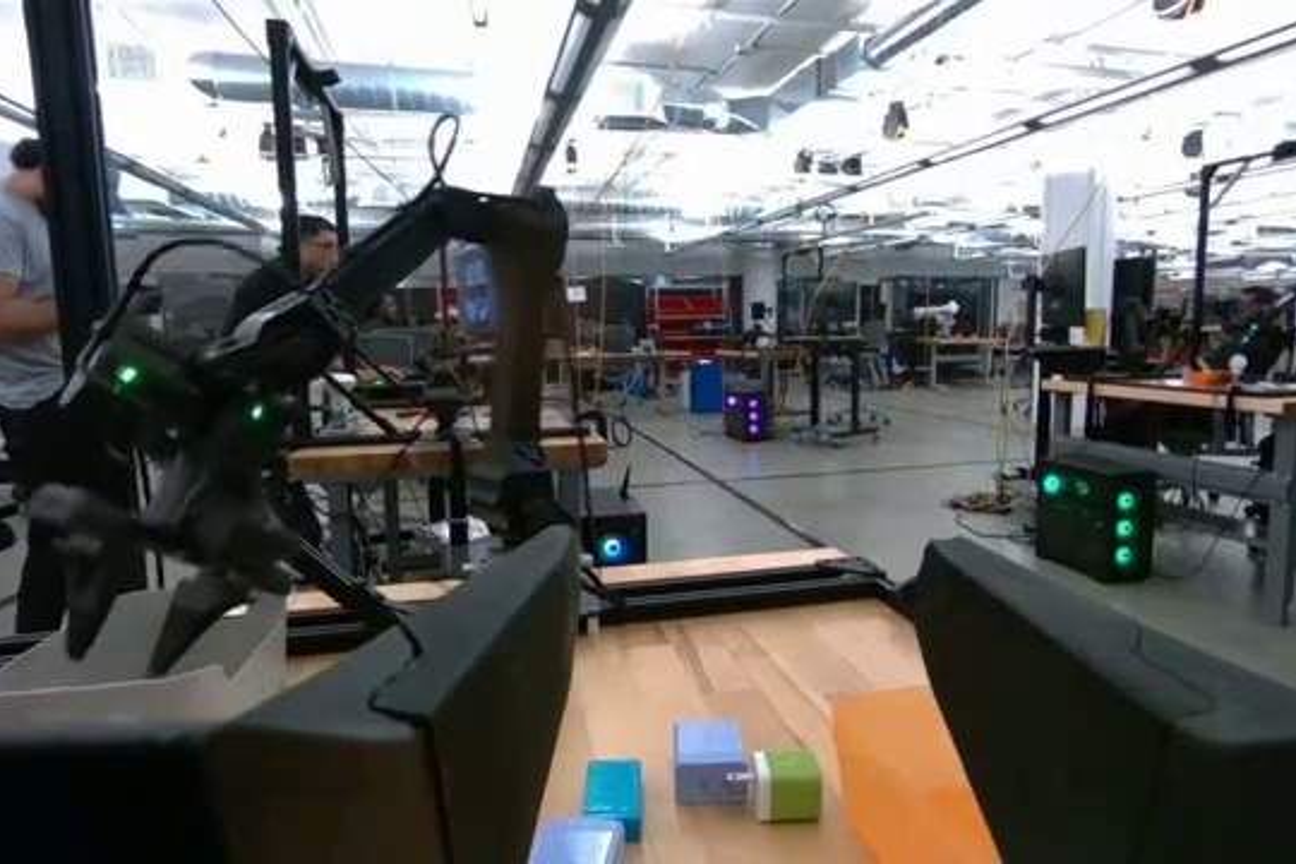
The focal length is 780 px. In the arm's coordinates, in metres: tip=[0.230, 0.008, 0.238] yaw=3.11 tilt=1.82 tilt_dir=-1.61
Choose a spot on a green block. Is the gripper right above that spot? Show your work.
Green block: at (788, 776)
Spot straight below the gripper: below the image
Gap right in the image ≈ 0.049 m
Gap up in the image ≈ 0.331 m
Image right, in the arm's axes = (cos(yaw), sin(yaw)) = (cos(3.11), sin(3.11)) = (-1.000, 0.032)
Image up, in the arm's axes = (-sin(yaw), cos(yaw)) = (-0.032, -1.000)
Move = gap right × image right + gap up × image up = 0.049 × (-1.000, 0.032) + 0.331 × (-0.032, -1.000) = (-0.060, -0.329) m
Goal = tip + move = (0.230, 0.008) + (-0.060, -0.329) = (0.170, -0.321) m
Length of the move = √((-0.060)² + (-0.329)²) = 0.334 m
Lined up (within 0.02 m)? 0.334 ≥ 0.02, so no
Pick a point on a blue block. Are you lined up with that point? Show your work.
Blue block: at (613, 790)
Spot straight below the gripper: below the image
Gap right in the image ≈ -0.057 m
Gap up in the image ≈ 0.338 m
Image right, in the arm's axes = (cos(yaw), sin(yaw)) = (cos(3.11), sin(3.11)) = (-1.000, 0.032)
Image up, in the arm's axes = (-sin(yaw), cos(yaw)) = (-0.032, -1.000)
Move = gap right × image right + gap up × image up = -0.057 × (-1.000, 0.032) + 0.338 × (-0.032, -1.000) = (0.046, -0.340) m
Goal = tip + move = (0.230, 0.008) + (0.046, -0.340) = (0.276, -0.332) m
Length of the move = √(0.046² + (-0.340)²) = 0.343 m
Lined up (within 0.02 m)? 0.343 ≥ 0.02, so no
